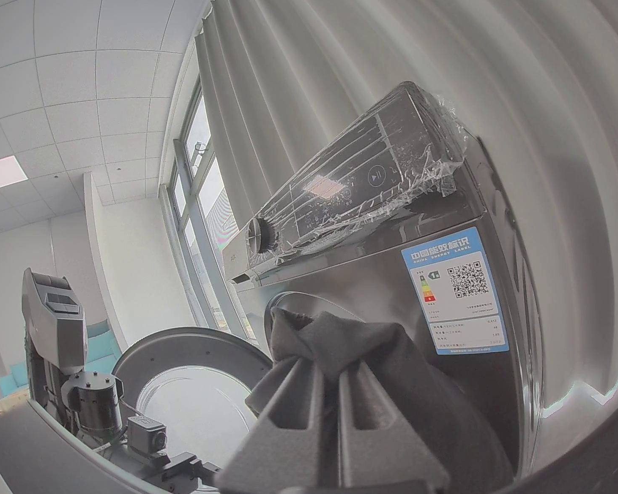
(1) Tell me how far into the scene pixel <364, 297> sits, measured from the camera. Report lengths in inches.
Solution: Around 9.0 in
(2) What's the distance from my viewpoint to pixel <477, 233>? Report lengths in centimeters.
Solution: Around 12.9 cm
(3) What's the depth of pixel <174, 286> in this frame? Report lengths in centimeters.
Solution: Around 335.4 cm
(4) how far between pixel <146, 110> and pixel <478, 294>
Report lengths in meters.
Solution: Around 3.162 m
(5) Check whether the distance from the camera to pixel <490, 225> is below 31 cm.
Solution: Yes
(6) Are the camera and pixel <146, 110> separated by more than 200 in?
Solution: No
